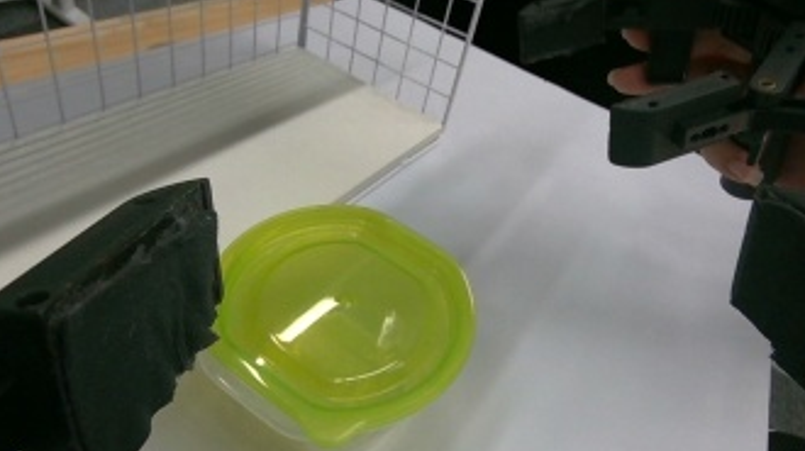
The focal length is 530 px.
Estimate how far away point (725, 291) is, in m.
0.367
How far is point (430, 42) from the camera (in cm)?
56.0
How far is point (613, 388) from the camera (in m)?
0.281
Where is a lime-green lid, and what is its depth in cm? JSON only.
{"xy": [345, 323], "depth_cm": 20.5}
